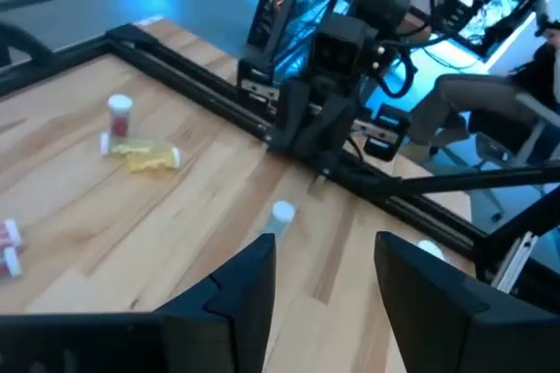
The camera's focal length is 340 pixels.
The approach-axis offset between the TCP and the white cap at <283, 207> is 283 mm.
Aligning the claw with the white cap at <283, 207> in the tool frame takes 25 mm left and 106 mm down.
